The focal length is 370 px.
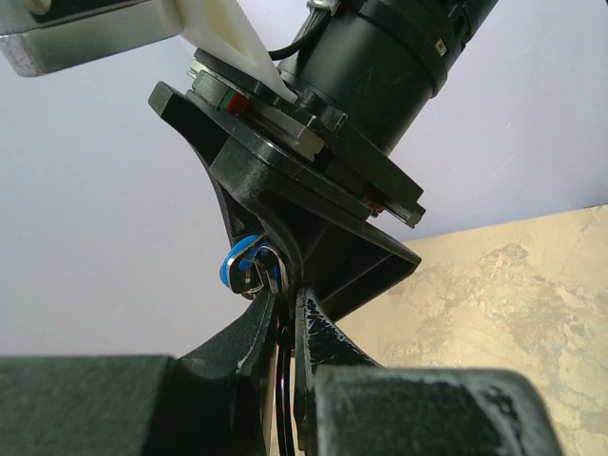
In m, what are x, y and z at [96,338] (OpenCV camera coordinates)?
(-0.376, 0.190, 0.648)

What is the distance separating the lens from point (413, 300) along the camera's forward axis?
700 mm

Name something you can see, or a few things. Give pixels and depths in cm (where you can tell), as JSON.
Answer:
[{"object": "blue-tagged key", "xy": [239, 267], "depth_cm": 15.1}, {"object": "thin silver keyring", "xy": [283, 381]}]

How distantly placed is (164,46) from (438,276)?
0.800 metres

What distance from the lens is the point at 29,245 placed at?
603 mm

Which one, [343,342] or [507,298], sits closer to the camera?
[343,342]

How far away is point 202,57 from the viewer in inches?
4.82

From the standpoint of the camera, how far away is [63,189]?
65.2cm

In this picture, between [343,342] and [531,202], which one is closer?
[343,342]

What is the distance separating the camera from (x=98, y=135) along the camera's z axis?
71.2 cm

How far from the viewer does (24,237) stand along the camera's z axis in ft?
1.966

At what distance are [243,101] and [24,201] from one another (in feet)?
2.216

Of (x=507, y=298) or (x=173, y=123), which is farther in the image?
(x=507, y=298)

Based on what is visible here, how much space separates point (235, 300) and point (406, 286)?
0.391 meters

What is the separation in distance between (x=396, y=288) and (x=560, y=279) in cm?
29.0

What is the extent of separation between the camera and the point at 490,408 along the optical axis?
0.031 m

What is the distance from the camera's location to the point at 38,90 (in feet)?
2.136

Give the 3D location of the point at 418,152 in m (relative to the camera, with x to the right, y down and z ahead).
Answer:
(0.229, -0.164, 0.769)
